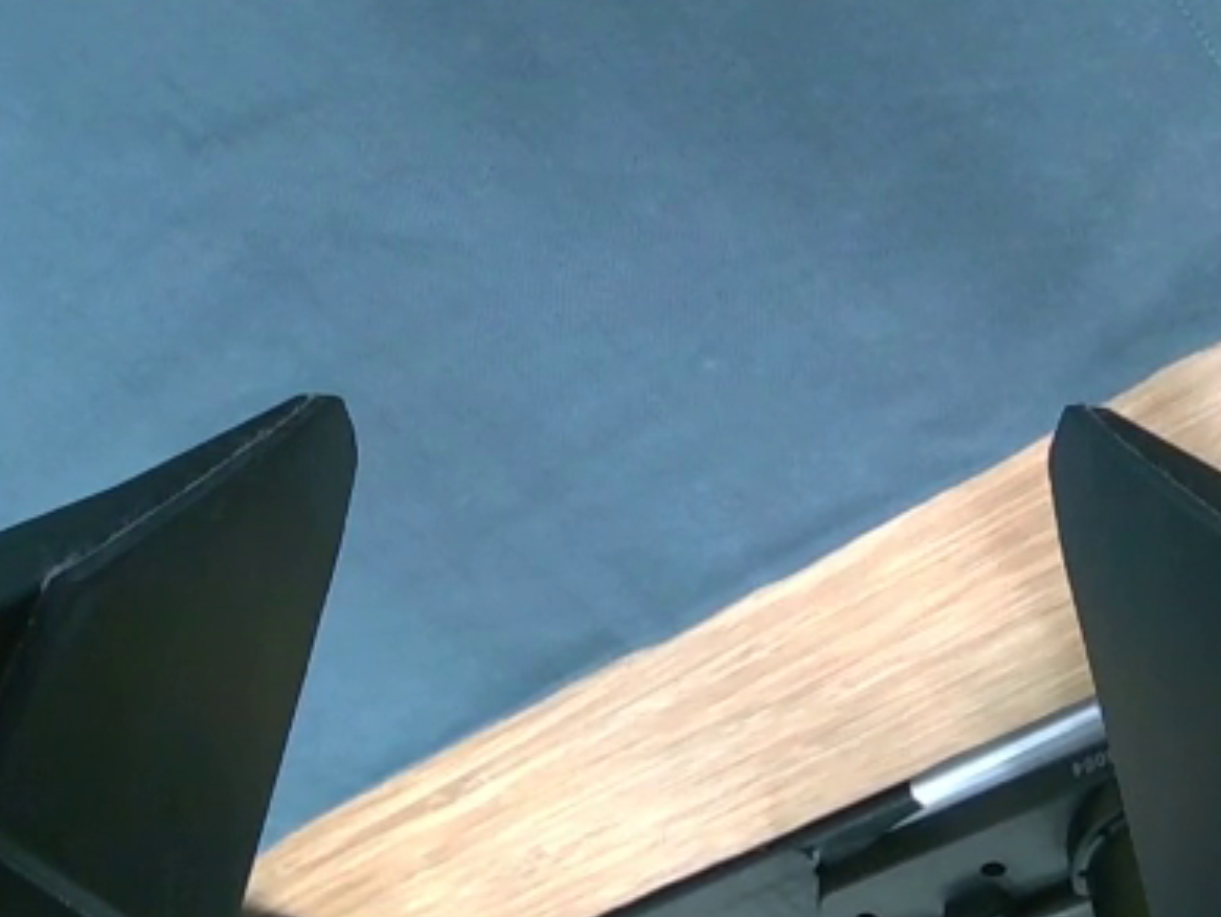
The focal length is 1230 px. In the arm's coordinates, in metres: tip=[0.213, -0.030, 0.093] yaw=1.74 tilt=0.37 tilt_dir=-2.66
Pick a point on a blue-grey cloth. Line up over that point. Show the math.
Blue-grey cloth: at (714, 20)
Going straight down, the gripper lands at: (753, 153)
Error right in the picture ~ -0.007 m
Error up in the picture ~ 0.025 m
Picture right, in the arm's axes = (cos(yaw), sin(yaw)) = (cos(1.74), sin(1.74)) = (-0.168, 0.986)
Picture up, in the arm's axes = (-sin(yaw), cos(yaw)) = (-0.986, -0.168)
Move = error right * picture right + error up * picture up = -0.007 * (-0.168, 0.986) + 0.025 * (-0.986, -0.168) = (-0.023, -0.011) m
Target = tip + move = (0.213, -0.030) + (-0.023, -0.011) = (0.190, -0.041) m
Distance to move = sqrt((-0.023)**2 + (-0.011)**2) = 0.025 m
Lined up already (within 0.02 m)? 0.025 >= 0.02, so no
